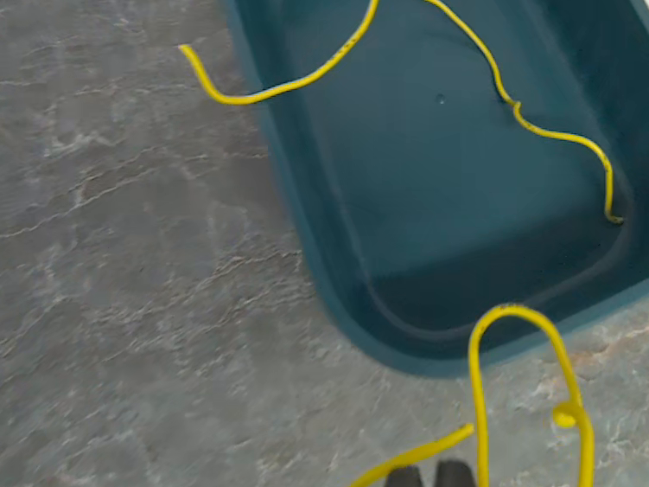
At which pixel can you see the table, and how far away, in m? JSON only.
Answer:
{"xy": [27, 21], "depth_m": 0.344}

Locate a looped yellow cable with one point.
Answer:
(588,470)

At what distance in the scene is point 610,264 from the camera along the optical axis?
257mm

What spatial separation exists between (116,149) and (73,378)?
0.343 feet

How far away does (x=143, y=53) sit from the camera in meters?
0.327

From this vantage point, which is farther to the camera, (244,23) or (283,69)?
(283,69)

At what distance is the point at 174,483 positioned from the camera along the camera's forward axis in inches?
11.03

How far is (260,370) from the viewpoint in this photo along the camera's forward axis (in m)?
0.283

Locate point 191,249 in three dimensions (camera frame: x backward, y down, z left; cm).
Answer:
(-30.0, 0.1, 6.2)

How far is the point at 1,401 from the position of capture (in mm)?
301

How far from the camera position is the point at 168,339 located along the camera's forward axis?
0.293 meters

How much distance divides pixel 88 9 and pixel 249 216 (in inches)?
5.91

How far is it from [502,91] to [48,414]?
255mm

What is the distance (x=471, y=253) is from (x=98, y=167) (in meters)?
0.193

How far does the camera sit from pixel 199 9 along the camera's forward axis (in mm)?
328

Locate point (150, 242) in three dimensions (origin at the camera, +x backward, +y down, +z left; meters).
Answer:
(-0.304, -0.003, 0.082)

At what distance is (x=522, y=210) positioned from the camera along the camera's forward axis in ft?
0.890

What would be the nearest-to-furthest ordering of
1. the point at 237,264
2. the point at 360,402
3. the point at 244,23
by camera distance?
the point at 244,23 < the point at 360,402 < the point at 237,264

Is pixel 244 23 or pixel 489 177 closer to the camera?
pixel 244 23
